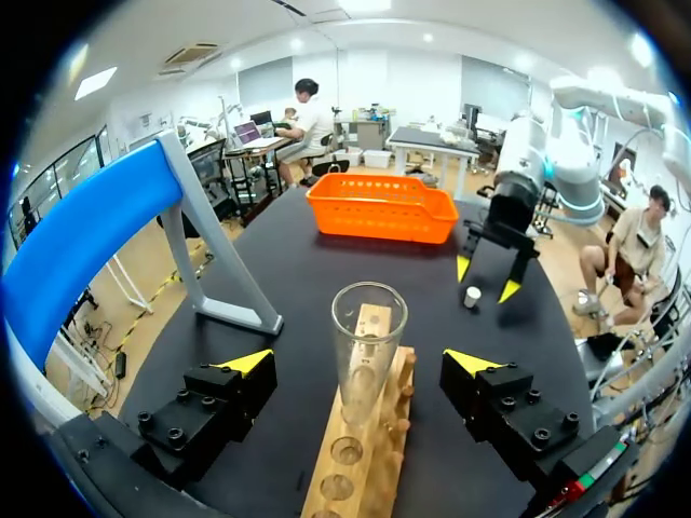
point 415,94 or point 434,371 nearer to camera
point 434,371
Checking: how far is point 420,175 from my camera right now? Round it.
2.2 metres
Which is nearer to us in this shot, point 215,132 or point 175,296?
point 175,296
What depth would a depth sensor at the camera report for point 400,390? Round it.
0.2 metres
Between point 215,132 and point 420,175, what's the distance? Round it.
2.3 metres
